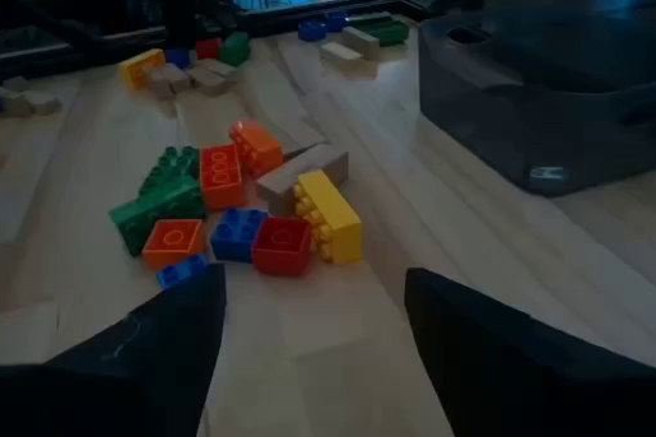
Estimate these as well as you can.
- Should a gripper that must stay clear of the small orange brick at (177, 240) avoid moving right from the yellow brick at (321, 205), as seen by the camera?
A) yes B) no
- B
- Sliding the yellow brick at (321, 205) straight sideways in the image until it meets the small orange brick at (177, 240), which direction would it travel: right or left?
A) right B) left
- B
